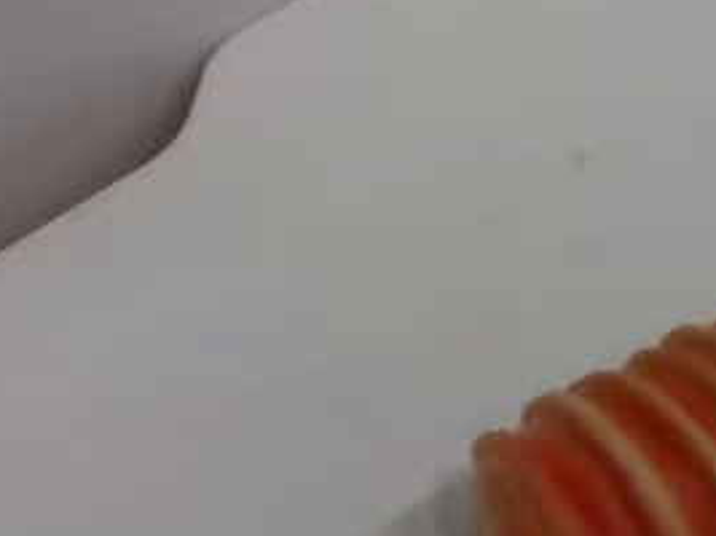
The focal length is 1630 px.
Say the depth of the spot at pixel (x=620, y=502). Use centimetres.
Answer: 32.4 centimetres
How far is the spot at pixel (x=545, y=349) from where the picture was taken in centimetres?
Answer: 40.3 centimetres
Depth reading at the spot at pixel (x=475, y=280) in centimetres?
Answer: 41.7 centimetres
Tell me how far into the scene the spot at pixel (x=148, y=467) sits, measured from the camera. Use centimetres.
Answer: 36.3 centimetres
